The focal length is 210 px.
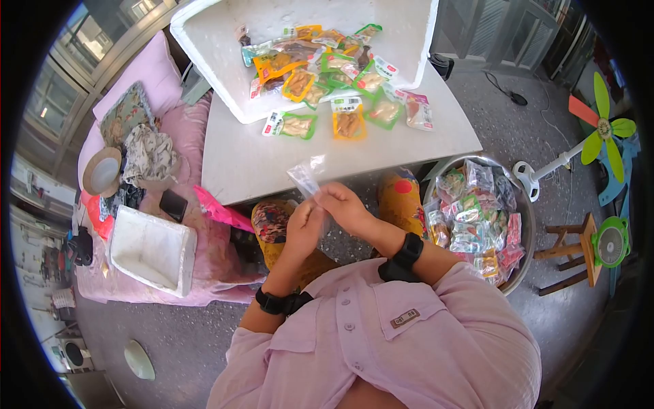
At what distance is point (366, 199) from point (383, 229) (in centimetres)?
62.4

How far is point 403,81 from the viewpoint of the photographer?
0.49 m

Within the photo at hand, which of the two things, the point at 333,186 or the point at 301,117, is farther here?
the point at 301,117

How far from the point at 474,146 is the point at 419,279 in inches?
15.53

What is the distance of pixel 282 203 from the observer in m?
0.55

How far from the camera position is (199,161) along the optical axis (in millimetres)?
608

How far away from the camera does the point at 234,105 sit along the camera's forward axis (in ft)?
1.47

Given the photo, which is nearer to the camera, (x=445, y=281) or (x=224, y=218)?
(x=445, y=281)

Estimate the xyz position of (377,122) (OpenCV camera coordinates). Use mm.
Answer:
(123, -207, 487)

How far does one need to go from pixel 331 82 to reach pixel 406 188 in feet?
1.10

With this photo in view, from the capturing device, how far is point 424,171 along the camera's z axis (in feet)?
2.32

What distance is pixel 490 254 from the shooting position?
67.7cm

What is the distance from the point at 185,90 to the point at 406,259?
1018mm

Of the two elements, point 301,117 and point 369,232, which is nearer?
point 369,232

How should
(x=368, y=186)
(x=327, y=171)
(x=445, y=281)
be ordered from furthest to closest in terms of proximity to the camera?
(x=368, y=186), (x=327, y=171), (x=445, y=281)

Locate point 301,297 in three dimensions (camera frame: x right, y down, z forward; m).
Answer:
(-0.046, 0.160, 0.333)

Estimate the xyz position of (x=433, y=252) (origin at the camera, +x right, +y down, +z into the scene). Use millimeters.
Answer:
(176, 79, 310)

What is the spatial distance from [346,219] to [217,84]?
1.350 ft

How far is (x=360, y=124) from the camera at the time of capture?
0.49m

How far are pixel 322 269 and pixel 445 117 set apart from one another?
524mm

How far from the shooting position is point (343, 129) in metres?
0.49

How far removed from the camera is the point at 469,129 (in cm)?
46.0

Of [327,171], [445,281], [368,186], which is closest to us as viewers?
[445,281]
